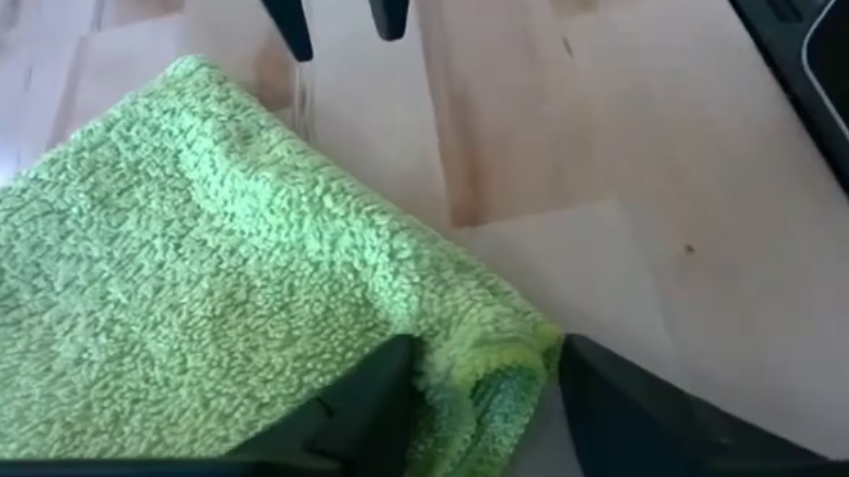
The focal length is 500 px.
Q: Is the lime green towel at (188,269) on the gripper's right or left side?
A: Left
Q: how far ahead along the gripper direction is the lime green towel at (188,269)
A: 0.023 m
